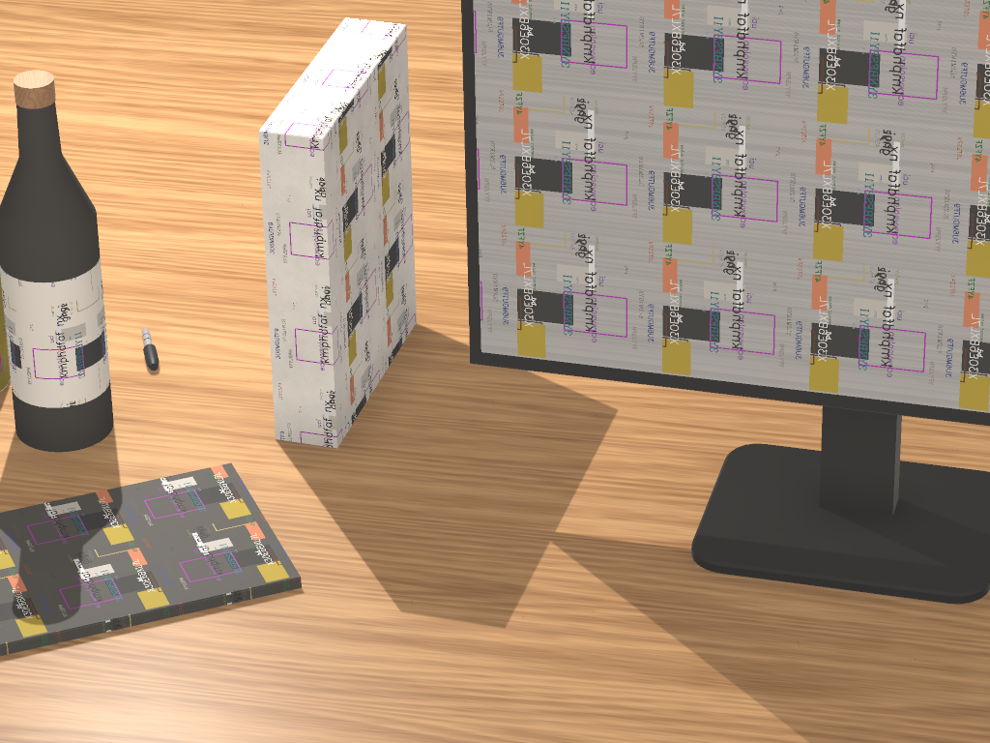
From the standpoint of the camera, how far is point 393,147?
2.945m

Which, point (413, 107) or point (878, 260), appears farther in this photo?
point (413, 107)

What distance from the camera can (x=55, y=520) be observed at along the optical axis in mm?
2813

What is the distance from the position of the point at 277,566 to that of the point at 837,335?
1.442 ft

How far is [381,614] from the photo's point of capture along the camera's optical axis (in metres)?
2.716

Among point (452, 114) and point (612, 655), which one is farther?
point (452, 114)

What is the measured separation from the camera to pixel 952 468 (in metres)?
2.851

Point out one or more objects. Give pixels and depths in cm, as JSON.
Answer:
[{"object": "box", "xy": [338, 230], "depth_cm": 283.8}, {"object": "monitor", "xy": [753, 250], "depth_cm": 270.0}]

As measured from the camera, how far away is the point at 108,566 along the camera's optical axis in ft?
9.052

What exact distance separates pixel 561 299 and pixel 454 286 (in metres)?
0.368

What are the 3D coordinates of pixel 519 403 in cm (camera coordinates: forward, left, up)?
(296.1, -1.9, -2.5)

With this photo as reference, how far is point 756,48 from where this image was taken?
261.9 cm

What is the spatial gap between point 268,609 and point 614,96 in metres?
0.445

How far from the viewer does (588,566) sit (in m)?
2.764

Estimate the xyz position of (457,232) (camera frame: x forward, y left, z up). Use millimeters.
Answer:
(3201, 32, 117)

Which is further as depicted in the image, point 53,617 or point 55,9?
point 55,9

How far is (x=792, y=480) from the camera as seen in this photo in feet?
9.320

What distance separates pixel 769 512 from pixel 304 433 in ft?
1.216
